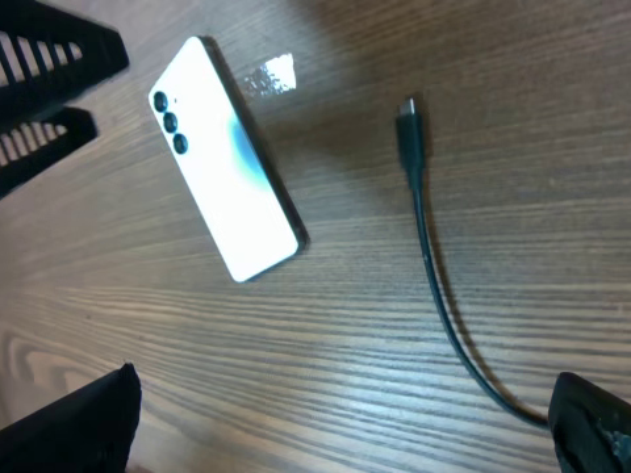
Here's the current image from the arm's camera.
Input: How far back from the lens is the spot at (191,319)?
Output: It's about 351mm away.
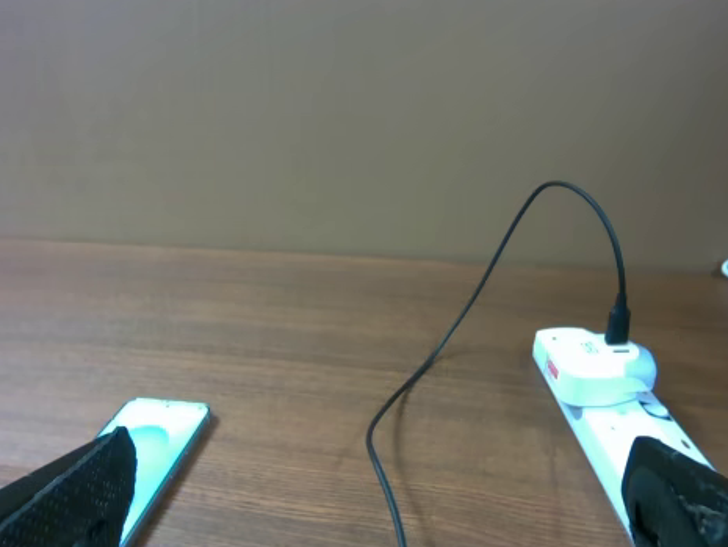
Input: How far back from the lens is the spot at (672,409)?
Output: It's about 377mm away.
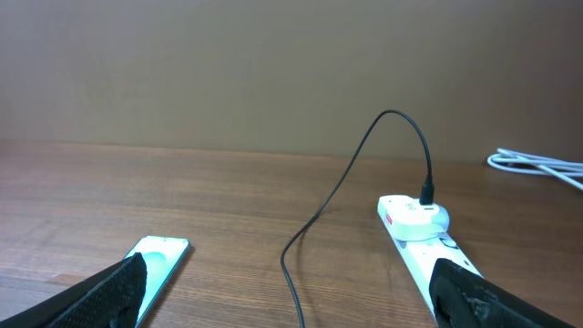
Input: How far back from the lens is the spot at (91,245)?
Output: It's about 382mm away.
